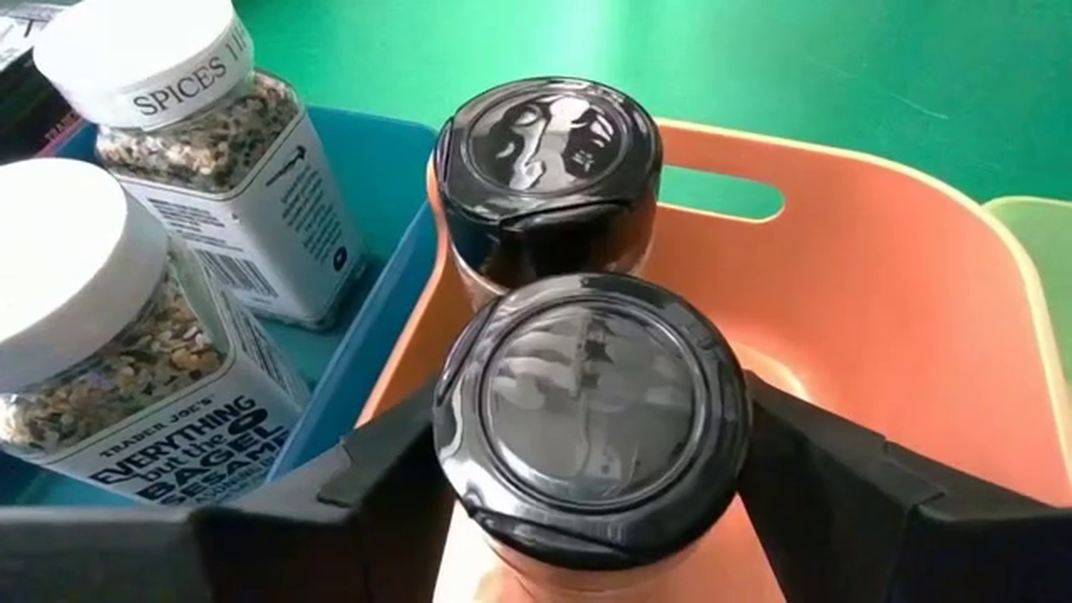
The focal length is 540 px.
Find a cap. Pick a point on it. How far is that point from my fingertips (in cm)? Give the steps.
Where the fingertips would meet: pixel (591, 402), depth ~ 11.0 cm
Cap: pixel (593, 411), depth ~ 7.4 cm
Ahead = object depth - fingertip depth = 7.4 - 11.0 = -3.6 cm
Right of the fingertips ~ -0.3 cm
Down from the fingertips ~ -0.5 cm
Total distance = sqrt(ahead**2 + right**2 + down**2) = sqrt((-3.6)**2 + (-0.3)**2 + (-0.5)**2) = 3.6 cm
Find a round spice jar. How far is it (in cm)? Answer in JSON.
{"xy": [154, 394], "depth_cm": 11.3}
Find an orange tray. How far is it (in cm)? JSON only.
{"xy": [868, 292], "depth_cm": 16.0}
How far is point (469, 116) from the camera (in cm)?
11.4
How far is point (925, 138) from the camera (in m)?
0.254
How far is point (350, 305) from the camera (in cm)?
21.4
